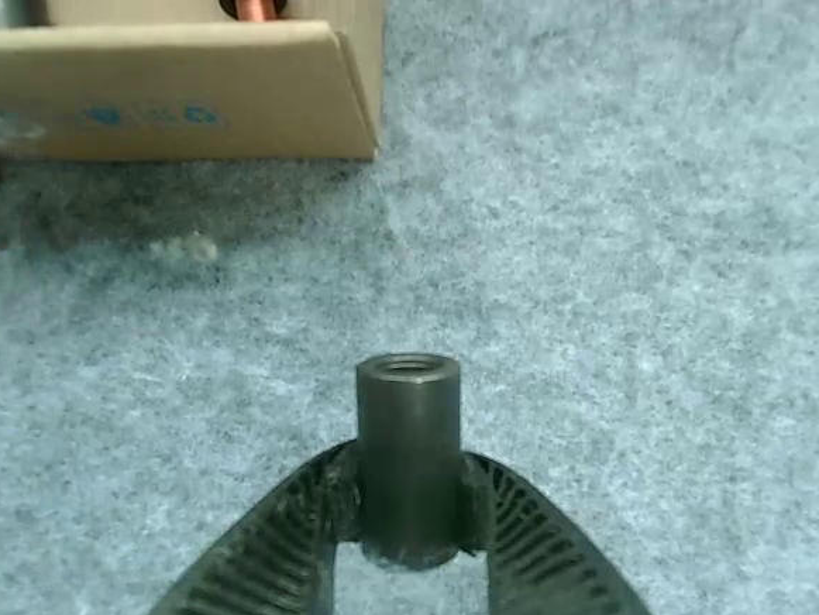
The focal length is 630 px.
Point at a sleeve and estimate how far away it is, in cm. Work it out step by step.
Pixel: (409, 425)
Edge pixels: (358, 461), (461, 459)
Apparent size = √((461 − 358)² + (461 − 459)²) = 103 px
Actual size ≈ 1.9 cm
Depth = focal length × actual size ÷ apparent size = 630 × 1.9 ÷ 103 = 11.6 cm
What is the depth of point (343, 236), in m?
0.17
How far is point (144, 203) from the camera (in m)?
0.17
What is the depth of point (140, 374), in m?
0.17
